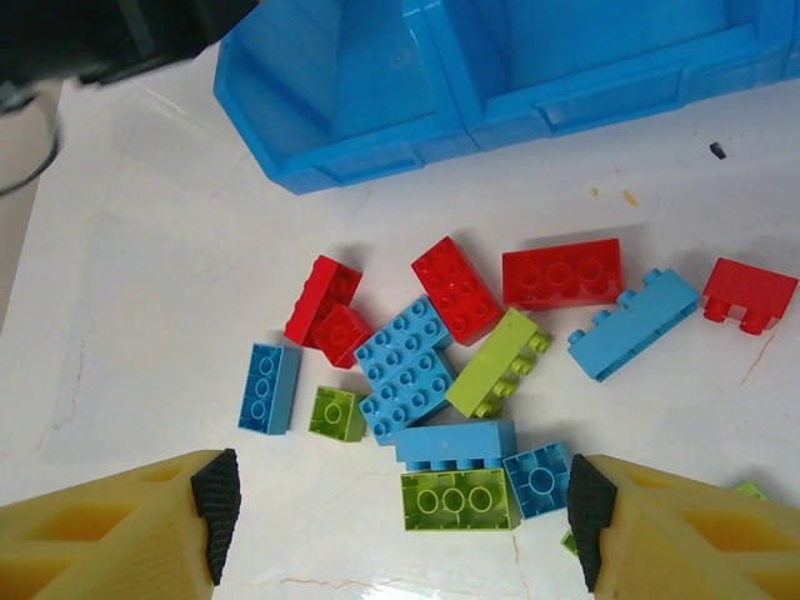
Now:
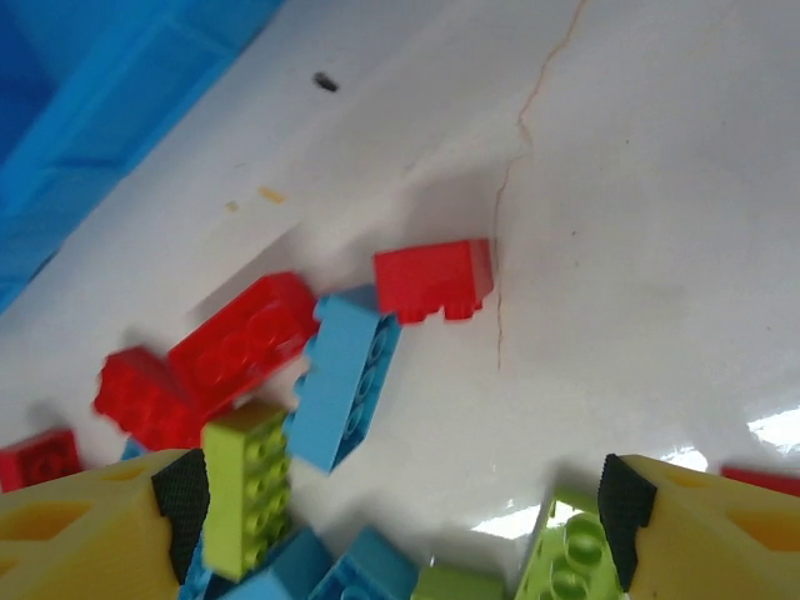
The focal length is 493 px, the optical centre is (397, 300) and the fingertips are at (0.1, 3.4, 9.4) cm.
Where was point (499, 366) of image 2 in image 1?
[743, 381]
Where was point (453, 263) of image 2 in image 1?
[779, 288]
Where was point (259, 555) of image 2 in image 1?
[488, 412]
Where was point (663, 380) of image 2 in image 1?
out of view
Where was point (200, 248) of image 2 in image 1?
[552, 205]
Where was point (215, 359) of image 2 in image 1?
[538, 273]
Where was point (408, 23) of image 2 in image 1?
out of view
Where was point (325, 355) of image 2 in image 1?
[640, 303]
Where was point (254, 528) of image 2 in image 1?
[499, 392]
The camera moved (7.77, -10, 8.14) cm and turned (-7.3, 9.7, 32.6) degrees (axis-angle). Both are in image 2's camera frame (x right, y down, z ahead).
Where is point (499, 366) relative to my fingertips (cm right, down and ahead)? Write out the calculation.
In image 1: (743, 381)
Lens distortion: small
With the camera's turn undone = (743, 381) rotated by (7.3, -9.7, -32.6) degrees = (611, 156)
Shift in y = 156 - 366 = -210 px
Pixels from centre = 156 - 300 = -144 px
Depth = (focal length · move down - pixels from centre · move ahead) / shift = (493 · (-10) - (-144) · 8.14) / (-210) = (-4930 - (-1172.16)) / (-210) = -3757.84 / (-210) = 17.9 cm
Right of the camera = (x - centre x) · depth / focal length = (499 - 397) · 17.9 / 493 = 3.7 cm
Down from the camera = (y - centre y) · depth / focal length = (366 - 300) · 17.9 / 493 = 2.4 cm
Offset = (right, down, depth) - fingertips = (3.7, 2.4, 17.9) - (0.1, 3.4, 9.4) = (3.6, -1.0, 8.5) cm
Between the fingers? no
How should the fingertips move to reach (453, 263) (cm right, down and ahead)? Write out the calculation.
In image 1: (779, 288)
Lens distortion: small
With the camera's turn undone = (779, 288) rotated by (7.3, -9.7, -32.6) degrees = (598, 62)
Shift in y = 62 - 263 = -201 px
Pixels from centre = 62 - 300 = -238 px
Depth = (focal length · move down - pixels from centre · move ahead) / shift = (493 · (-10) - (-238) · 8.14) / (-201) = (-4930 - (-1937.32)) / (-201) = -2992.68 / (-201) = 14.9 cm
Right of the camera = (x - centre x) · depth / focal length = (453 - 397) · 14.9 / 493 = 1.7 cm
Down from the camera = (y - centre y) · depth / focal length = (263 - 300) · 14.9 / 493 = -1.1 cm
Offset = (right, down, depth) - fingertips = (1.7, -1.1, 14.9) - (0.1, 3.4, 9.4) = (1.6, -4.5, 5.5) cm
Between the fingers? no
